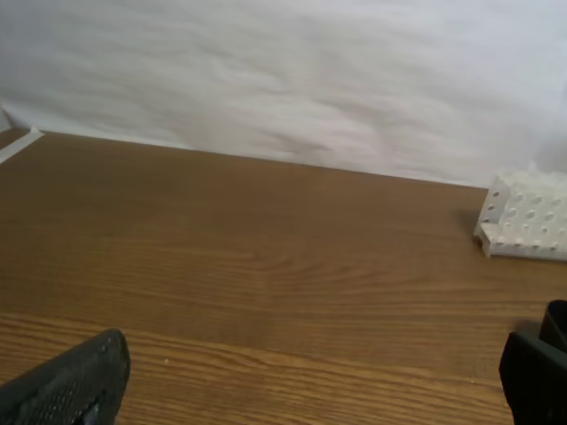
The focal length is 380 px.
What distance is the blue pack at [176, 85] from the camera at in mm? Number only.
No blue pack visible.
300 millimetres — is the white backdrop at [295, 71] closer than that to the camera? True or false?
False.
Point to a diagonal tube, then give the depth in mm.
Not in the image.
